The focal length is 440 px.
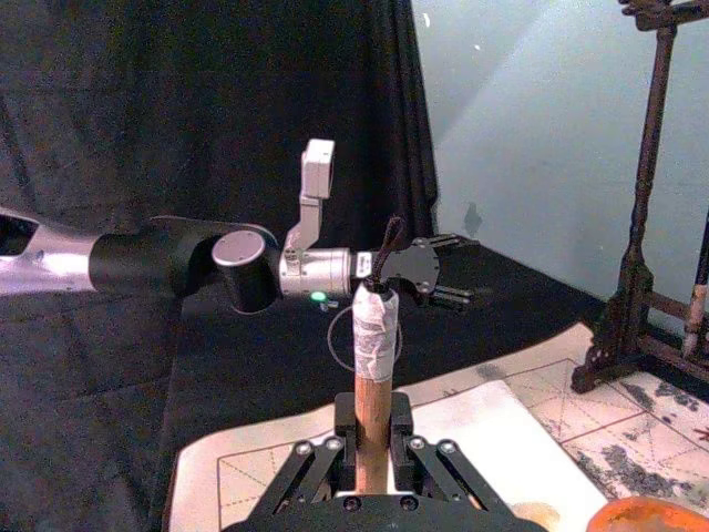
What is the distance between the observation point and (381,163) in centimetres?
105.3

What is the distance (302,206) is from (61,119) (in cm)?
65.4

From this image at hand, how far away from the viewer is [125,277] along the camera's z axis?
0.487 metres

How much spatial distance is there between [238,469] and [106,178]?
68.2 centimetres

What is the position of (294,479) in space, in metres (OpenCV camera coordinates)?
(-0.016, 0.059, 0.120)

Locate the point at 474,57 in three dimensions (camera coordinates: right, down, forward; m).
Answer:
(0.224, -0.383, 0.792)

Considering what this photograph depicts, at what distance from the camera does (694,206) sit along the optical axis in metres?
0.475

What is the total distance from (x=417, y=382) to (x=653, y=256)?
332 millimetres

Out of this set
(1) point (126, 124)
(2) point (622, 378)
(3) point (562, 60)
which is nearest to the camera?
(2) point (622, 378)

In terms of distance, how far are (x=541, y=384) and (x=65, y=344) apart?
0.876m

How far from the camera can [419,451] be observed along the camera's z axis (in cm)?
13.1

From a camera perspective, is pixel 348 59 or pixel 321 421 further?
pixel 348 59

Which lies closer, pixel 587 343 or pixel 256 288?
pixel 256 288

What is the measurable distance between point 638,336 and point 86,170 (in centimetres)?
92.4

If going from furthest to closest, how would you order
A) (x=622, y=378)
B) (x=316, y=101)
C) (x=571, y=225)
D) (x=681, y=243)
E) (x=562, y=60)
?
(x=316, y=101)
(x=571, y=225)
(x=562, y=60)
(x=681, y=243)
(x=622, y=378)

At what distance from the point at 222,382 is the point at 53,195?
1.851 feet

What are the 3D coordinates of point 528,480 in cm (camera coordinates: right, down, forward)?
(14.5, 17.6, 35.5)

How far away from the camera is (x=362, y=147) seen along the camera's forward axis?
102.7 cm

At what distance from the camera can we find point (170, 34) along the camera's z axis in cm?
82.6

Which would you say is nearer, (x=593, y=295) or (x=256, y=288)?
(x=256, y=288)

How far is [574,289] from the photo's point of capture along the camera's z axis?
2.184 ft

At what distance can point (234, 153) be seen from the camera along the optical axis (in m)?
0.924

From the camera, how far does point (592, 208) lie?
2.009 feet
